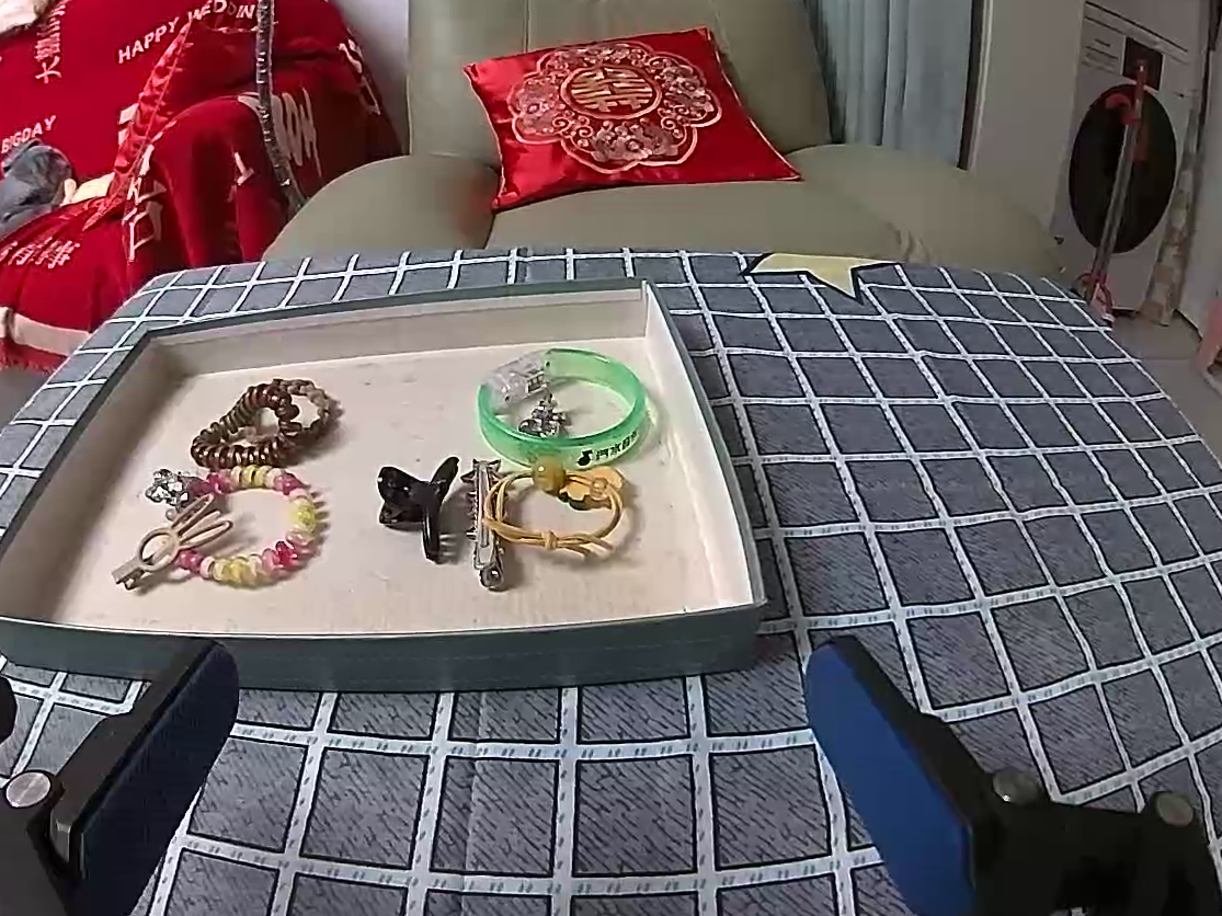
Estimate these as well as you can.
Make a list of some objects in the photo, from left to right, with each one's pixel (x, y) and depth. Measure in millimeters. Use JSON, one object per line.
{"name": "colorful beaded bracelet", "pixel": [180, 544], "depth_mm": 246}
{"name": "silver hair clip", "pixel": [197, 525], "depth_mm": 258}
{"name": "red embroidered pillow", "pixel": [210, 55], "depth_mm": 865}
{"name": "brown beaded bracelet", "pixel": [263, 426], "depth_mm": 315}
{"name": "black hair claw clip", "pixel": [409, 502], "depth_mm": 249}
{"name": "silver hair clip", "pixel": [487, 548], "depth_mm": 239}
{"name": "green wristband", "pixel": [537, 373], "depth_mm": 318}
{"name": "red embroidered pillow", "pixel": [658, 107], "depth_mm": 844}

